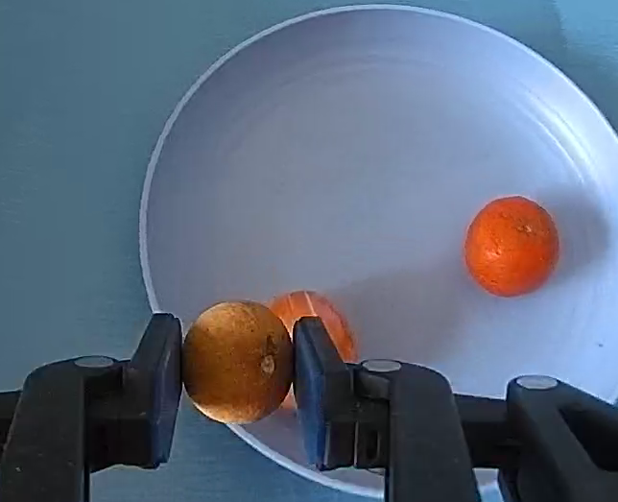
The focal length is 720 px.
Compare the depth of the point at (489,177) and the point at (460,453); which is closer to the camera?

The point at (460,453).

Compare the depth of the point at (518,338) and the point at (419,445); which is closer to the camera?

The point at (419,445).

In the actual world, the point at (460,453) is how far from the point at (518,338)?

18.7 centimeters.

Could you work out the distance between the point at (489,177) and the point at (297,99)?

8.4 centimeters.

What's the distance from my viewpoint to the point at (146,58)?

29.1 centimeters.

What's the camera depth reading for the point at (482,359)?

25.7 centimeters.

